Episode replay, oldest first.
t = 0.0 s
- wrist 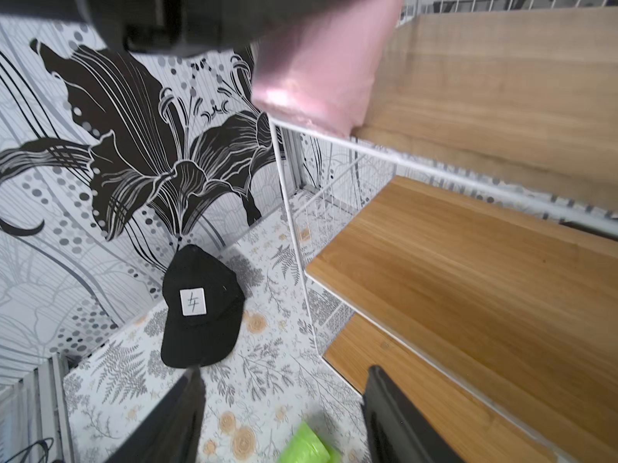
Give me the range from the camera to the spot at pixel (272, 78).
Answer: Approx. 11.9 cm.
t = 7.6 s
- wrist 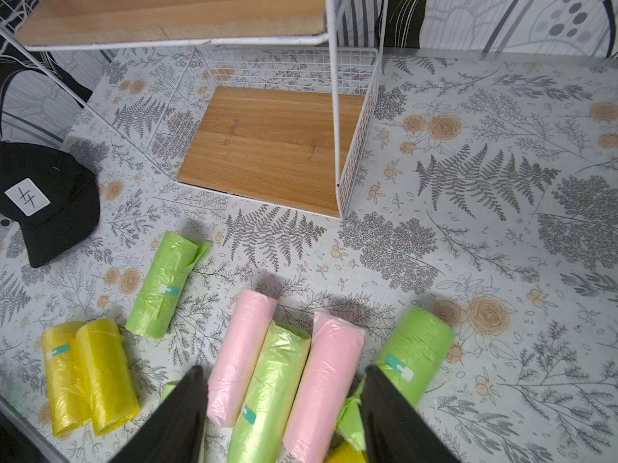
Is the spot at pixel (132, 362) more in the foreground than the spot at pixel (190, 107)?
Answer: Yes.
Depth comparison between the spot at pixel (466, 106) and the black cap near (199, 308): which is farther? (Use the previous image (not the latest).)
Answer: The black cap near (199, 308).
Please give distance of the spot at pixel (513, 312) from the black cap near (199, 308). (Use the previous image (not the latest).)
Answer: Approx. 47.6 cm.
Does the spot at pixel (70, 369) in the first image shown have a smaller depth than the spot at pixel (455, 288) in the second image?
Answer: No.
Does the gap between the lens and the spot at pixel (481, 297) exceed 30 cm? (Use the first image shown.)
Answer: No.
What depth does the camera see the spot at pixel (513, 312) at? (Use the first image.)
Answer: Approx. 23.0 cm.
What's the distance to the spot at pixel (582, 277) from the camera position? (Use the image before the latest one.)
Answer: Approx. 24.2 cm.
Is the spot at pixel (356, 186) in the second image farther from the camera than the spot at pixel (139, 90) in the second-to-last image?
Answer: No.
